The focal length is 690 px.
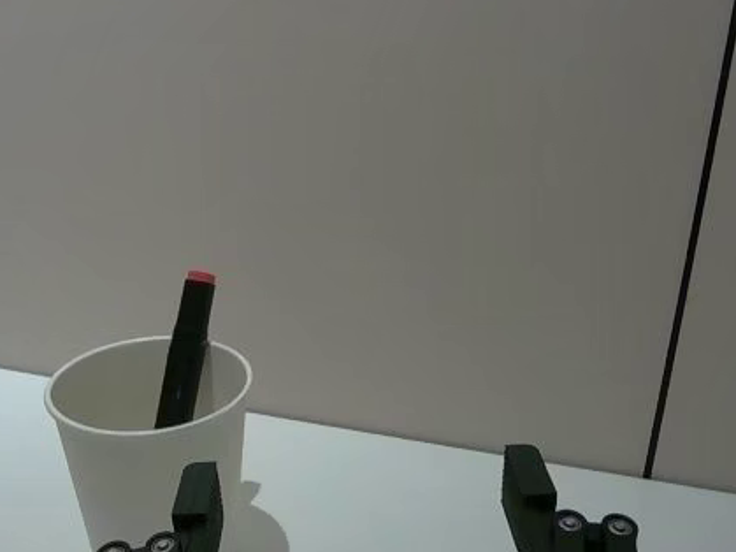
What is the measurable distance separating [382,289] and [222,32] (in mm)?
179

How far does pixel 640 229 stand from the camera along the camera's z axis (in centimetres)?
37.6

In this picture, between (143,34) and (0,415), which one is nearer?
(143,34)

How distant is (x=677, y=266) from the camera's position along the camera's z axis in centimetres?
37.8

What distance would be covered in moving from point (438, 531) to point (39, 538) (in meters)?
0.214

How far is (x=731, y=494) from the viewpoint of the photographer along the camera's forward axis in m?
0.412

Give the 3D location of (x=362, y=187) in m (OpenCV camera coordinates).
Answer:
(-0.003, -0.052, 0.410)

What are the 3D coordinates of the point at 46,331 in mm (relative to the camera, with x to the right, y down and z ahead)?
(-243, 42, 513)

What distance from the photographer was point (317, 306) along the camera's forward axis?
1.465 ft

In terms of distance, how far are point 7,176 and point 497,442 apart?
1.244ft

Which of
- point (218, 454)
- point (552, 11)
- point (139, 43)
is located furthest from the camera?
point (139, 43)

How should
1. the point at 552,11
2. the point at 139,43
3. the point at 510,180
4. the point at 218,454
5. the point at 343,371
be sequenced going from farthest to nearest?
1. the point at 343,371
2. the point at 139,43
3. the point at 510,180
4. the point at 552,11
5. the point at 218,454

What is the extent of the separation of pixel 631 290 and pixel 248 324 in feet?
0.789

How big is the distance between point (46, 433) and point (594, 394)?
0.354 m

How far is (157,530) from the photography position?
0.933 ft

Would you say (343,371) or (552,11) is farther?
(343,371)

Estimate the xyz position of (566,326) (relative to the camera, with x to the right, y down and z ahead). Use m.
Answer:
(0.115, 0.029, 0.406)

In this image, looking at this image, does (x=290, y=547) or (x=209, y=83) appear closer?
(x=290, y=547)

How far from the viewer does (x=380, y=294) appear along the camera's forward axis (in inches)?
17.00

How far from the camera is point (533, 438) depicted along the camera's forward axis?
1.439 feet

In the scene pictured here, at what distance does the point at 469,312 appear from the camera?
42.0cm

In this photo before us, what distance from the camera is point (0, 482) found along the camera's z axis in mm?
405
